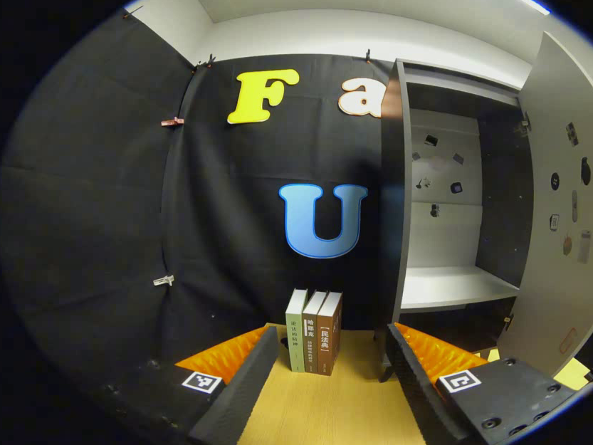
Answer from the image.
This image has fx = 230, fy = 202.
### Tell me which of point (x=472, y=113) and point (x=522, y=231) sits nearer to the lens. Tell me briefly.
Going with point (x=522, y=231).

### Need depth of point (x=181, y=153) from the camera. Answer in a sentence.
That's 79.4 centimetres.

### Not the pixel distance, the real one: how far is point (x=139, y=218) from point (x=280, y=188)? Tell me briefly.
Somewhere around 53.9 centimetres.

### I need the actual distance from point (x=277, y=150) to point (x=522, y=231), not the on-screen one. Tell me briefly.
About 88.1 centimetres apart.

### How far is it from point (x=441, y=222) over to point (x=181, y=153)? Tell me briefly.
About 100.7 centimetres.

### checking depth order, point (x=277, y=150) or point (x=139, y=218) nearer the camera? Answer in a sentence.
Point (x=139, y=218) is the nearer one.

### Need depth of point (x=441, y=222) from the camera. Tell me briefly.
Maybe 64.2 centimetres.

### What's the z-distance of point (x=280, y=188) from the camera? Tell me briefly.
Looks like 85.5 centimetres.

